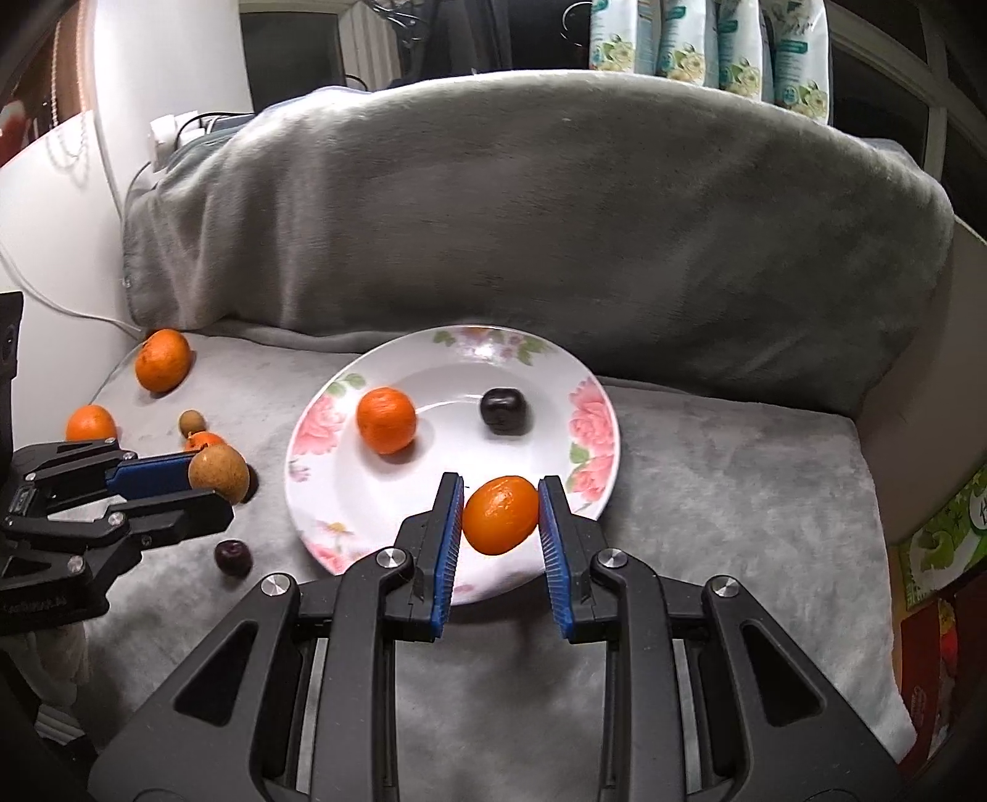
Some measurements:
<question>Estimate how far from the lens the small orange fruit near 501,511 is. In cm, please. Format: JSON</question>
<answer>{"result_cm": 11.0}</answer>
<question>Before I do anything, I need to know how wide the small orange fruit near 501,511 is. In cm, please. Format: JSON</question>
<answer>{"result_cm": 2.7}</answer>
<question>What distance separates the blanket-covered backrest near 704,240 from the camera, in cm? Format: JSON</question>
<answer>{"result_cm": 17.2}</answer>
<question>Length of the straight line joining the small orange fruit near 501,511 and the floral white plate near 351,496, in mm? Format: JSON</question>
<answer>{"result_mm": 115}</answer>
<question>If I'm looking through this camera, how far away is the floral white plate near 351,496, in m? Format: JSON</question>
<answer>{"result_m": 0.189}</answer>
